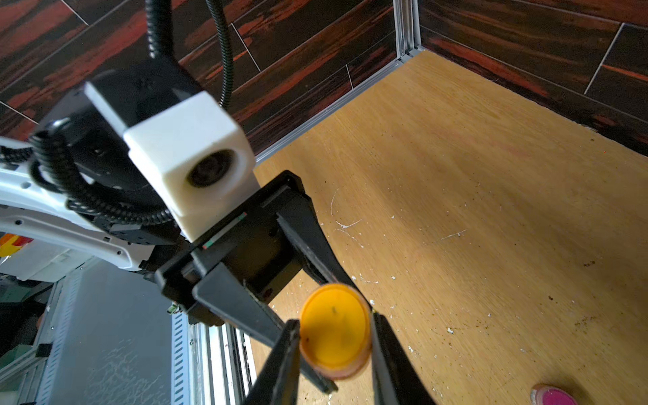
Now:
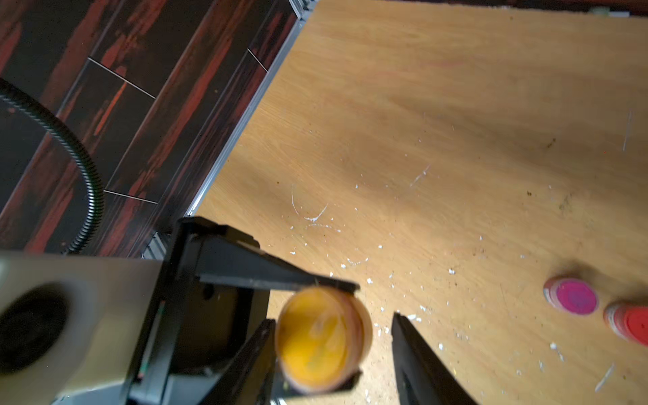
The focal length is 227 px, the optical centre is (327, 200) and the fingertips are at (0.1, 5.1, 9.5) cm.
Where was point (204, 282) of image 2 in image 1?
[278, 222]
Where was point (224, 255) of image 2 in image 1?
[302, 216]
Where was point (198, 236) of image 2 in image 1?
[291, 190]
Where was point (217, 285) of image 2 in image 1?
[281, 232]
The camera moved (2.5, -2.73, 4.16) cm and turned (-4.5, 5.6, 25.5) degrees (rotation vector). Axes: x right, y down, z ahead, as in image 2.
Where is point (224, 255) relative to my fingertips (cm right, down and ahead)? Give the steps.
Match in image 1: (302, 216)
Lens distortion: small
Without the rotation = (302, 216) rotated by (4.5, -5.6, -25.5) degrees = (286, 213)
Shift in x = 286 - 224 = 62 px
Pixels from centre = 286 - 327 = -41 px
Depth = (focal length × move right - pixels from centre × move ahead) / shift = (227 × 2.5 - (-41) × 4.16) / 62 = (567.5 - (-170.56)) / 62 = 738.06 / 62 = 11.9 cm
Right of the camera ≈ -5.4 cm
Down from the camera ≈ 2.7 cm
From the fingertips = (right, down, depth) - fingertips = (-5.4, 2.7, 11.9) - (0.1, 5.1, 9.5) = (-5.5, -2.4, 2.4) cm
Between the fingers? no
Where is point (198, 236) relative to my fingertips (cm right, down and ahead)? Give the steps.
Match in image 1: (291, 190)
Lens distortion: small
Without the rotation = (291, 190) rotated by (4.5, -5.6, -25.5) degrees = (264, 194)
Shift in x = 264 - 198 = 66 px
Pixels from centre = 264 - 327 = -63 px
Depth = (focal length × move right - pixels from centre × move ahead) / shift = (227 × 2.5 - (-63) × 4.16) / 66 = (567.5 - (-262.08)) / 66 = 829.58 / 66 = 12.6 cm
Right of the camera = (x - centre x) × depth / focal length = (198 - 327) × 12.6 / 227 = -7.2 cm
Down from the camera = (y - centre y) × depth / focal length = (236 - 200) × 12.6 / 227 = 2.0 cm
From the fingertips = (right, down, depth) - fingertips = (-7.2, 2.0, 12.6) - (0.1, 5.1, 9.5) = (-7.3, -3.1, 3.1) cm
Between the fingers? no
